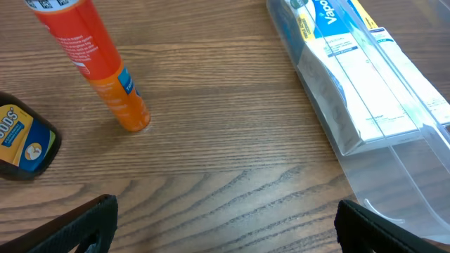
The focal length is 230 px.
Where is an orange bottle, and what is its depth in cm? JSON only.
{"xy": [69, 17], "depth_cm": 11.8}
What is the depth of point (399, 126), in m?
0.17
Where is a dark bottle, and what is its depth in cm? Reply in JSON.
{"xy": [30, 137], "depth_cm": 17.4}
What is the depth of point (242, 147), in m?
0.21
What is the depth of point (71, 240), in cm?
6.8
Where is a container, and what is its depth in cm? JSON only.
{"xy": [382, 107], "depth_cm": 17.4}
